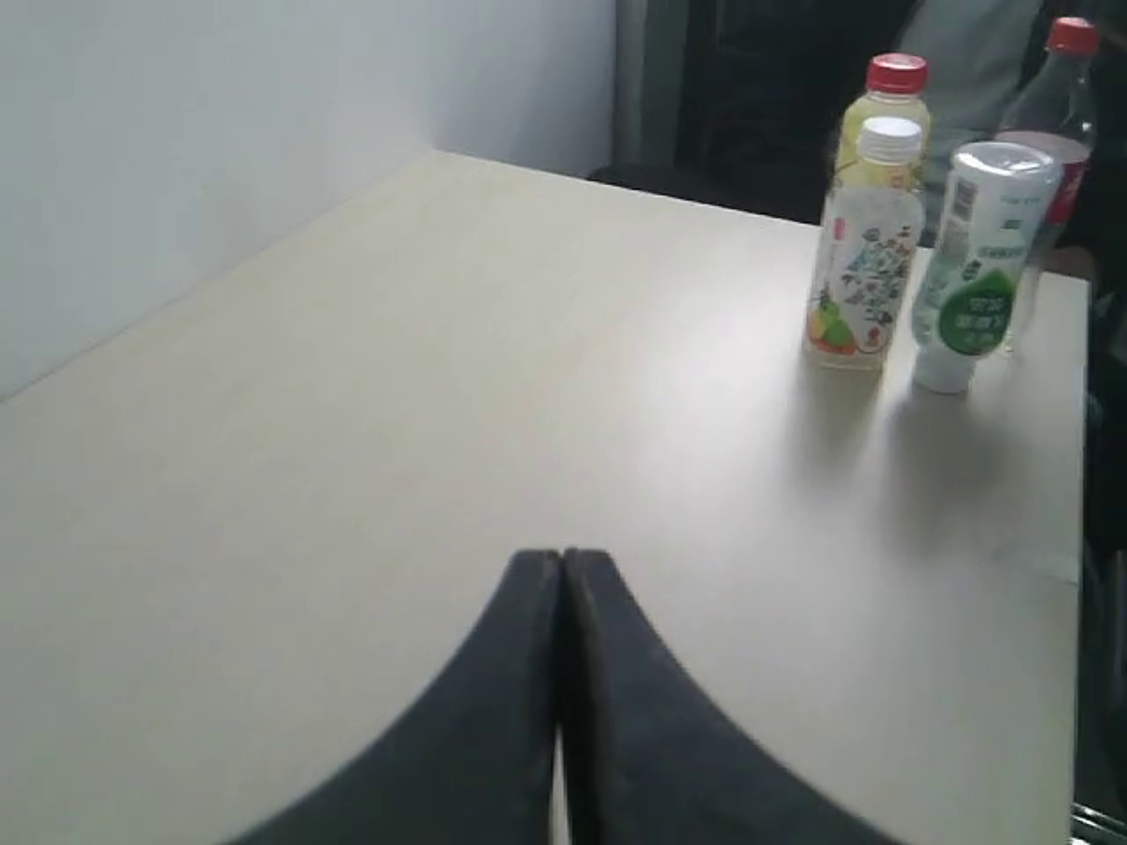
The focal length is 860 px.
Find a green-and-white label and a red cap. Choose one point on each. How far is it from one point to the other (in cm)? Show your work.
Green-and-white label: at (972, 268), depth ≈ 56.6 cm
Red cap: at (1073, 36), depth ≈ 54.5 cm
Offset in the image plane ≈ 15.1 cm
Depth offset = 56.6 − 54.5 = 2.1 cm
Total distance = √(offset in the image plane² + depth offset²) = √(15.1² + 2.1²) = 15.2 cm
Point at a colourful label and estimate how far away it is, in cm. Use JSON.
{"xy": [861, 247], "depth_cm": 59.8}
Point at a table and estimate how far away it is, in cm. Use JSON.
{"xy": [442, 442], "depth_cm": 60.7}
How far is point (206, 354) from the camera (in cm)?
70.4
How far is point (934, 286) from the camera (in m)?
0.595
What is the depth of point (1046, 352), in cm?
68.9
